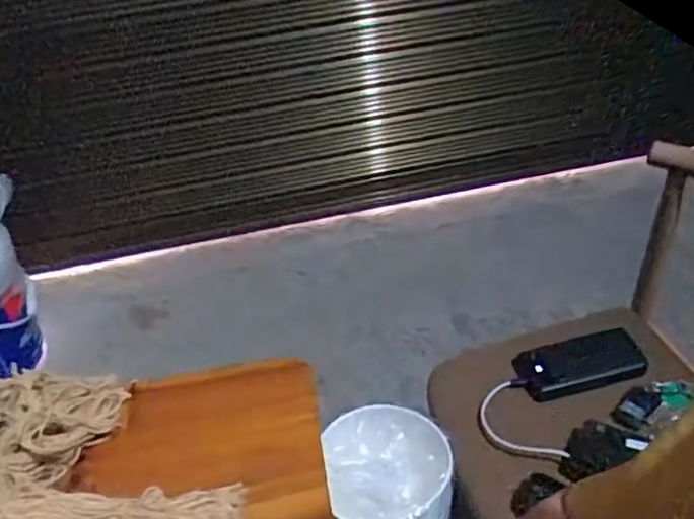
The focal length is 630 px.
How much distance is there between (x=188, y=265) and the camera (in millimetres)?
1723

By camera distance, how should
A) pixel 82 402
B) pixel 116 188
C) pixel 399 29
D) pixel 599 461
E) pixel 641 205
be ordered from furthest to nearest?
pixel 641 205
pixel 116 188
pixel 599 461
pixel 82 402
pixel 399 29

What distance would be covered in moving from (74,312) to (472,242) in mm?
1045

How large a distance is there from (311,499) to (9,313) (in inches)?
44.81

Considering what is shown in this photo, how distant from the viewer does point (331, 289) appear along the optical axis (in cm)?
165.1

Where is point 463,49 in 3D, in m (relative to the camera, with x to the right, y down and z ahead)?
(0.081, -0.148, 0.444)

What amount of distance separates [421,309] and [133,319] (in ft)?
2.469

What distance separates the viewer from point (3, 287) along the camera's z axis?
1.334m

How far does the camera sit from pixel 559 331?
898 mm

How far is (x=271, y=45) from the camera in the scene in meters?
0.384

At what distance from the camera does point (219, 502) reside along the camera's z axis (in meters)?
0.397

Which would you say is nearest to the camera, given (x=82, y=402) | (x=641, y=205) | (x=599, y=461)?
(x=82, y=402)

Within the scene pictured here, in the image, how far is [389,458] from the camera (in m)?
0.768

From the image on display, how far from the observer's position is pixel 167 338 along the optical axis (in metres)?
1.693

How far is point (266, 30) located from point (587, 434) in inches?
24.04

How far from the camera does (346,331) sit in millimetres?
1674

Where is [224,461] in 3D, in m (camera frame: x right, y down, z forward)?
(-0.090, 0.150, 0.468)

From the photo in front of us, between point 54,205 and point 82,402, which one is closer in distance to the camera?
point 82,402

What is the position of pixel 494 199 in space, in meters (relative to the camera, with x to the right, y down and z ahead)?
(0.432, -0.176, 1.850)

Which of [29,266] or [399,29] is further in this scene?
[29,266]

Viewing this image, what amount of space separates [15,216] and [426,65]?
1.414 metres

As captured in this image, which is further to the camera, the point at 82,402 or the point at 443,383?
the point at 443,383

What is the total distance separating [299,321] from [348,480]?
3.264 feet
